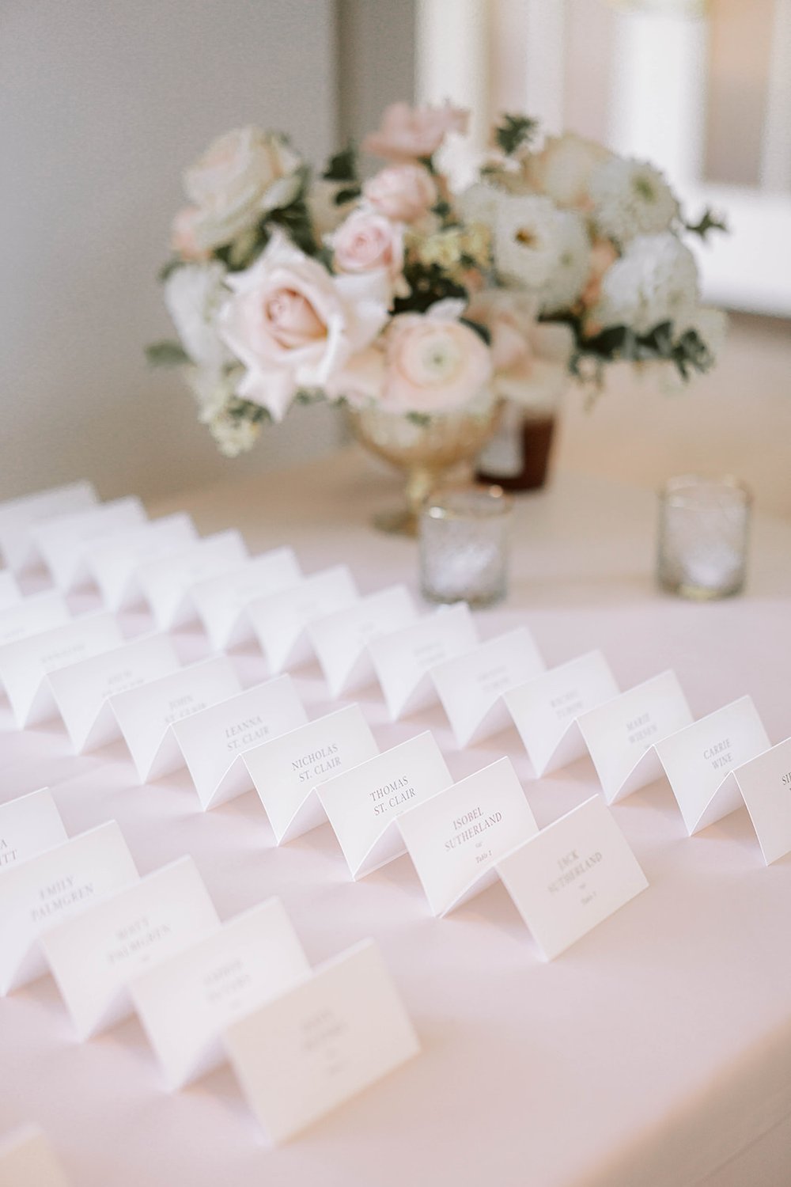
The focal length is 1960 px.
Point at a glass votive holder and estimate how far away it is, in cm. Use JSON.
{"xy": [703, 536], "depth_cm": 118.1}
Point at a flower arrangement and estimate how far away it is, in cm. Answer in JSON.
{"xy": [423, 274], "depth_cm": 118.3}
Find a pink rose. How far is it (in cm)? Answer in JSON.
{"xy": [414, 130], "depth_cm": 122.9}
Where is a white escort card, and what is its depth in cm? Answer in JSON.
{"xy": [322, 1042], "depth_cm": 80.4}
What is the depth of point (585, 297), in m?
1.240
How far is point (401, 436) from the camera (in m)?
1.244
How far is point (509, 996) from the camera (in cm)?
85.3
